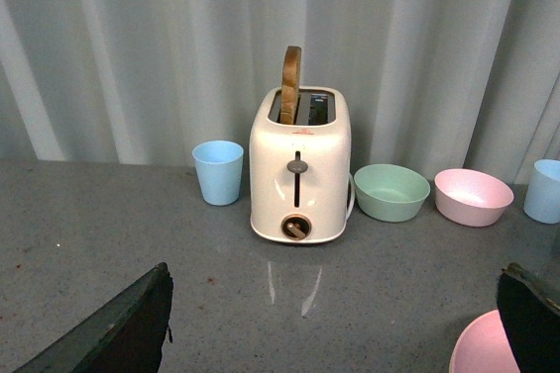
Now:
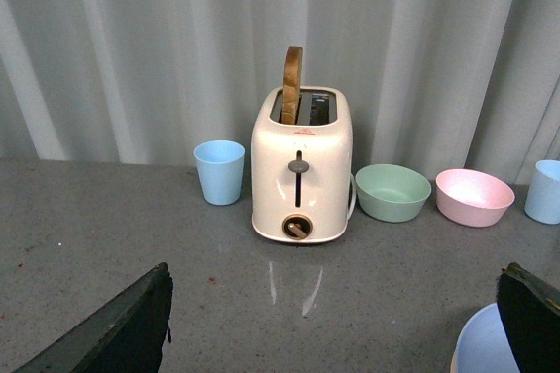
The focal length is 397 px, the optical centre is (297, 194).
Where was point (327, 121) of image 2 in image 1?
[326, 121]
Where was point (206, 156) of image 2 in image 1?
[205, 157]
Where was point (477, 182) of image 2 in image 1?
[476, 182]
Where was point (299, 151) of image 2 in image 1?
[298, 152]
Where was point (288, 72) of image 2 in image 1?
[287, 72]
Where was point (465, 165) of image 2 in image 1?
[464, 165]
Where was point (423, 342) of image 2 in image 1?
[422, 342]
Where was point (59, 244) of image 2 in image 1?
[58, 245]
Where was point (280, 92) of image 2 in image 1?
[279, 92]
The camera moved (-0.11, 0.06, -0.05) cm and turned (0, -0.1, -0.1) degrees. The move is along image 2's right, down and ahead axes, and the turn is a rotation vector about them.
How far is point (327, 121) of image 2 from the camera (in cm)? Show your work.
Match in image 1: (326, 121)
Lens distortion: small
With the camera's turn undone = (326, 121) rotated by (0, 0.1, 0.1) degrees = (327, 121)
Parallax in x = 327 − 327 = 0 px, too small to triangulate
Depth ≈ 54.2 cm
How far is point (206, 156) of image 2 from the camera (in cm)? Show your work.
Match in image 1: (205, 157)
Lens distortion: small
With the camera's turn undone = (205, 157) rotated by (0, 0.1, 0.1) degrees = (206, 157)
Parallax in y = 157 − 156 = 1 px, too small to triangulate
Depth ≈ 64.9 cm
